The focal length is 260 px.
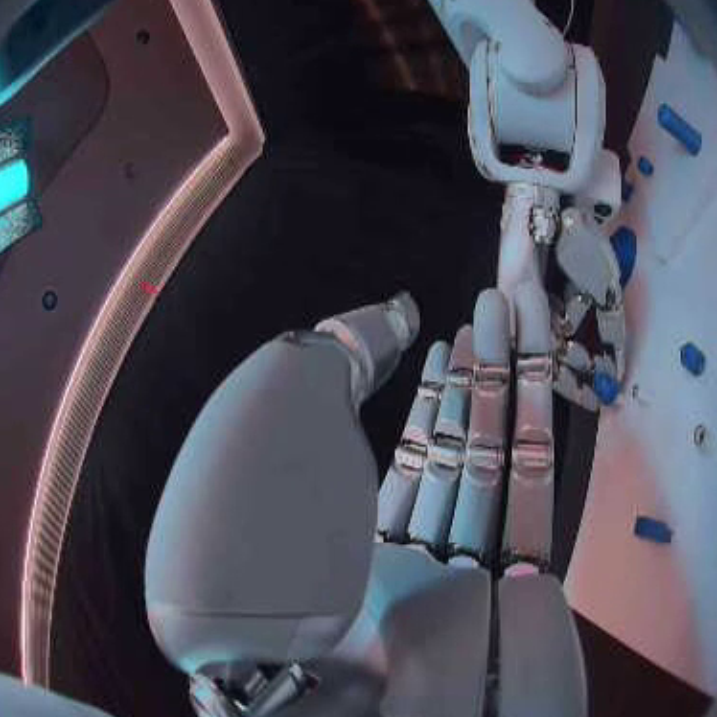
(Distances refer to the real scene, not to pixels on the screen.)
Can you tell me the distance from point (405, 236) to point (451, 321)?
1.054 ft

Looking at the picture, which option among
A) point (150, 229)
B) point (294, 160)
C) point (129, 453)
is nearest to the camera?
point (129, 453)

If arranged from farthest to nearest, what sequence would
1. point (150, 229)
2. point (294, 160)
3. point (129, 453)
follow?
point (294, 160), point (150, 229), point (129, 453)

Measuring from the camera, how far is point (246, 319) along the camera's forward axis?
847 mm

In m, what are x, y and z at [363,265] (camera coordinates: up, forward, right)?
(0.257, 0.880, 0.017)

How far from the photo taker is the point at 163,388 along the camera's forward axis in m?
0.764

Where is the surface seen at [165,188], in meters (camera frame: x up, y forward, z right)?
(0.650, 0.915, -0.872)

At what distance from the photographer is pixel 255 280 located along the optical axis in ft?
2.981

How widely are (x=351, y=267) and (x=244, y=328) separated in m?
0.402

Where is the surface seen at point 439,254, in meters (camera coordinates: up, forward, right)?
(0.291, 0.852, 0.279)

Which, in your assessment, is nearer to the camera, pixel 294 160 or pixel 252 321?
pixel 252 321

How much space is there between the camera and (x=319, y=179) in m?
1.107

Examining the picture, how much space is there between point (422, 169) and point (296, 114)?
2.661 feet

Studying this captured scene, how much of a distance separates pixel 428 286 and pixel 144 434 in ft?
3.447

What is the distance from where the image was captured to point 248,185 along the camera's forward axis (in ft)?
3.902

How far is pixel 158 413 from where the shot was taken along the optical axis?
0.731m

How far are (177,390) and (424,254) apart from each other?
3.046ft

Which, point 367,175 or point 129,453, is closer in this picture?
point 129,453

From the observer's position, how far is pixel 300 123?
1276 mm

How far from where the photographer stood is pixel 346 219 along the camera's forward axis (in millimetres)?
977

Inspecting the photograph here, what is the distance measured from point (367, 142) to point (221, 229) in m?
0.778

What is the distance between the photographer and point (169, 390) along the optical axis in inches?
29.94

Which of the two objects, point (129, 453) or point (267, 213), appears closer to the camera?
point (129, 453)
